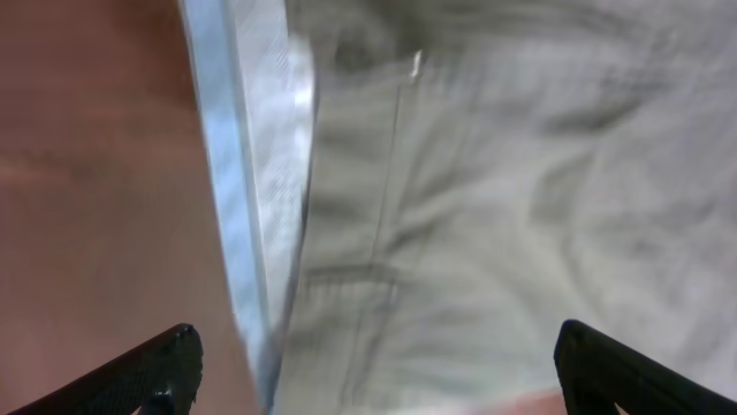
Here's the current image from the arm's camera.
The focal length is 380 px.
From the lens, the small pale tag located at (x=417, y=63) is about 17.4cm away.
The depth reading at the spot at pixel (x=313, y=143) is 17.9cm.
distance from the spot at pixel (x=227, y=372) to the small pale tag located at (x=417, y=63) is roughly 20.1cm
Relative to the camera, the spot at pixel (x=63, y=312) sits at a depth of 18.8cm.
